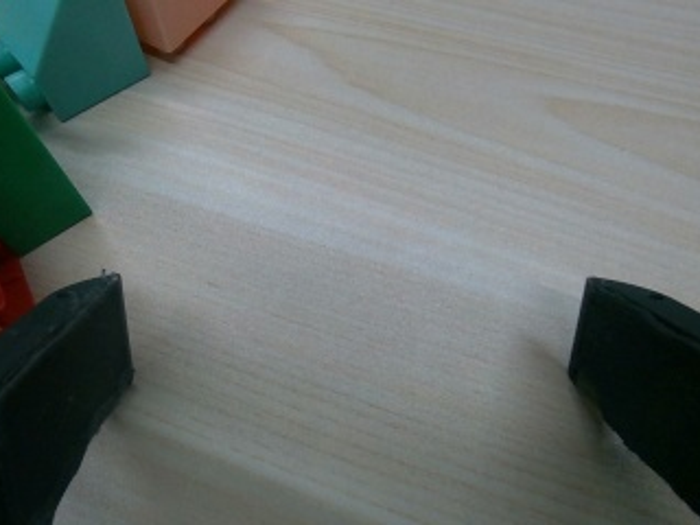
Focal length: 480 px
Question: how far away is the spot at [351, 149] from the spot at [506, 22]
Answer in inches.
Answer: 2.9 inches

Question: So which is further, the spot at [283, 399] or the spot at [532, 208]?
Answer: the spot at [532, 208]

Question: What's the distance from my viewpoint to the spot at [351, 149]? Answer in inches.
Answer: 5.0 inches

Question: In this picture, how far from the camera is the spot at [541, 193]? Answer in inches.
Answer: 4.9 inches

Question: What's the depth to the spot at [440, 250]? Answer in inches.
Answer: 4.5 inches

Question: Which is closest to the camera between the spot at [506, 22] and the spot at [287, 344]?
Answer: the spot at [287, 344]

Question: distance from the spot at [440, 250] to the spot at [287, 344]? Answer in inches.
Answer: 1.7 inches

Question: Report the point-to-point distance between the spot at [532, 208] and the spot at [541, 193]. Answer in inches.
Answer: 0.2 inches

